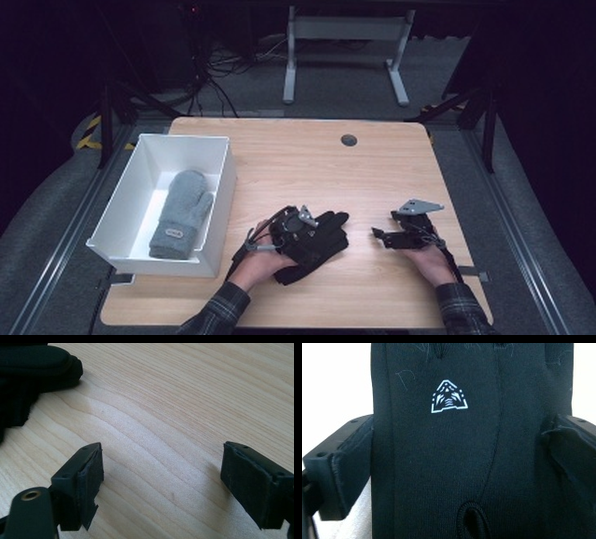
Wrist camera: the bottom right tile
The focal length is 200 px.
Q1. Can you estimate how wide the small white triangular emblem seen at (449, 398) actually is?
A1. 15 millimeters or so.

